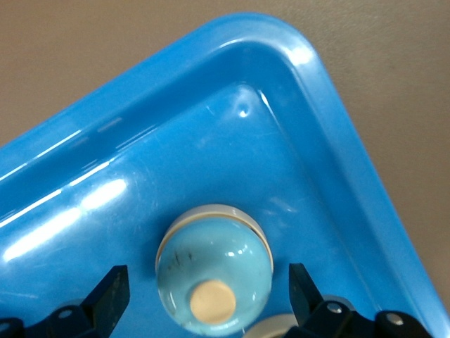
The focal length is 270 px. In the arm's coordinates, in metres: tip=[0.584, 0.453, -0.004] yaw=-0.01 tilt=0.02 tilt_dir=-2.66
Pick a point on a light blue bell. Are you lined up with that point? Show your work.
Light blue bell: pixel (214, 267)
Spot straight below the gripper: (208, 269)
Offset right in the picture ≈ 0.007 m
Offset up in the picture ≈ 0.020 m
Picture right, in the arm's axes = (cos(yaw), sin(yaw)) = (cos(-0.01), sin(-0.01)) = (1.000, -0.010)
Picture up, in the arm's axes = (-sin(yaw), cos(yaw)) = (0.010, 1.000)
Move = offset right × picture right + offset up × picture up = 0.007 × (1.000, -0.010) + 0.020 × (0.010, 1.000) = (0.007, 0.020) m
Goal = tip + move = (0.584, 0.453) + (0.007, 0.020) = (0.591, 0.473) m
Length of the move = √(0.007² + 0.020²) = 0.021 m
Lined up (within 0.02 m)? 0.021 ≥ 0.02, so no
